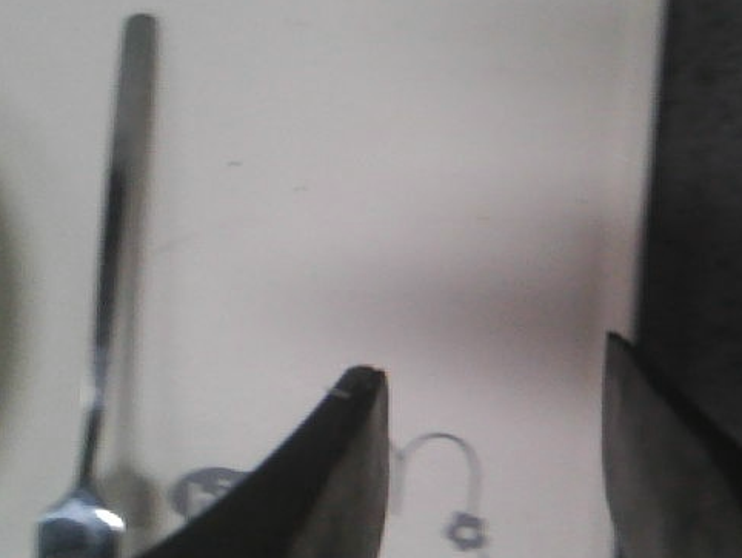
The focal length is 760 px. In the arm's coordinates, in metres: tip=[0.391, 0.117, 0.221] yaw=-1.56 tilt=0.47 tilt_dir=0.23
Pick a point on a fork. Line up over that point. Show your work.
Fork: pixel (77, 551)
Going straight down, the gripper lands at: (542, 356)
Gap right in the image ≈ -0.127 m
Gap up in the image ≈ -0.049 m
Image right, in the arm's axes = (cos(yaw), sin(yaw)) = (cos(-1.56), sin(-1.56)) = (0.011, -1.000)
Image up, in the arm's axes = (-sin(yaw), cos(yaw)) = (1.000, 0.011)
Move = gap right · image right + gap up · image up = -0.127 · (0.011, -1.000) + (-0.049) · (1.000, 0.011) = (-0.050, 0.126) m
Goal = tip + move = (0.391, 0.117) + (-0.050, 0.126) = (0.341, 0.243) m
Distance to move = √((-0.050)² + 0.126²) = 0.136 m
Already lined up (within 0.02 m)? 0.136 ≥ 0.02, so no
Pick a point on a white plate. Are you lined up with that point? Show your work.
White plate: pixel (405, 124)
Going straight down, the gripper lands at: (542, 356)
Gap right in the image ≈ -0.038 m
Gap up in the image ≈ 0.068 m
Image right, in the arm's axes = (cos(yaw), sin(yaw)) = (cos(-1.56), sin(-1.56)) = (0.011, -1.000)
Image up, in the arm's axes = (-sin(yaw), cos(yaw)) = (1.000, 0.011)
Move = gap right · image right + gap up · image up = -0.038 · (0.011, -1.000) + 0.068 · (1.000, 0.011) = (0.068, 0.039) m
Goal = tip + move = (0.391, 0.117) + (0.068, 0.039) = (0.459, 0.156) m
Distance to move = √(0.068² + 0.039²) = 0.078 m
Lined up (within 0.02 m)? 0.078 ≥ 0.02, so no
